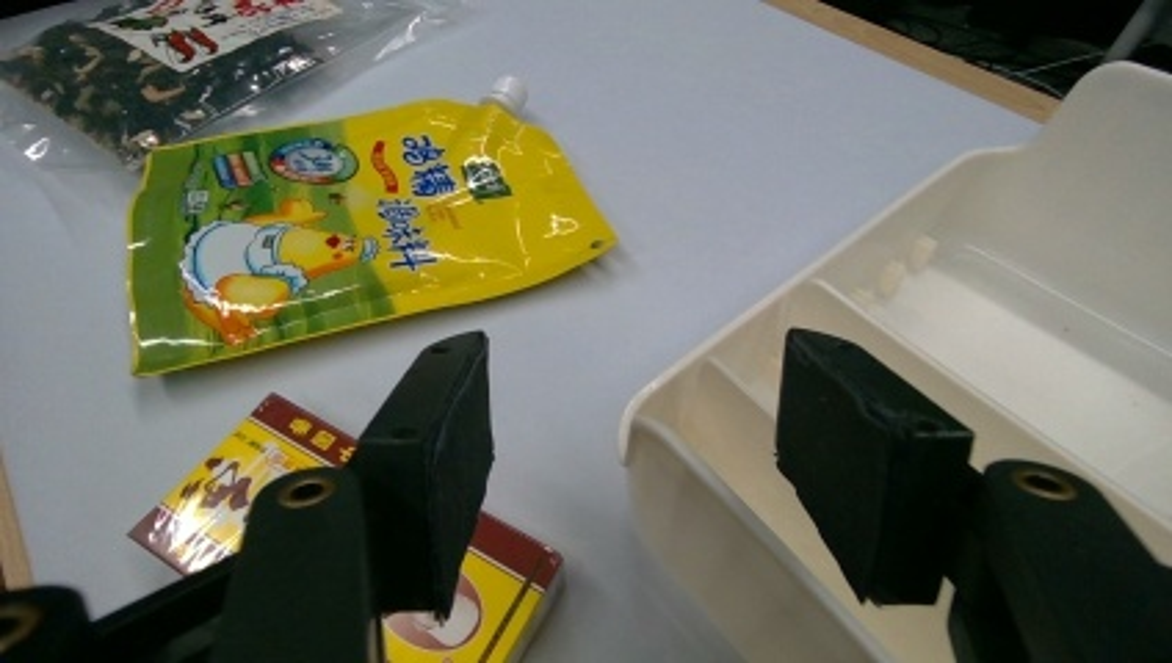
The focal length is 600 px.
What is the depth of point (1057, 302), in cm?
25.3
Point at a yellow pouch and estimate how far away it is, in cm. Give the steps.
Pixel: (360, 222)
Endpoints: (129, 267), (576, 177)
Size in pixels = √((576 − 129)² + (267 − 177)²) = 456 px
Actual size ≈ 20.2 cm
Distance from the camera = focal length × actual size ÷ size in pixels = 600 × 20.2 ÷ 456 = 26.6 cm
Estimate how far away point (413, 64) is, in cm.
39.5
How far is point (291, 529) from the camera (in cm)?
6.0
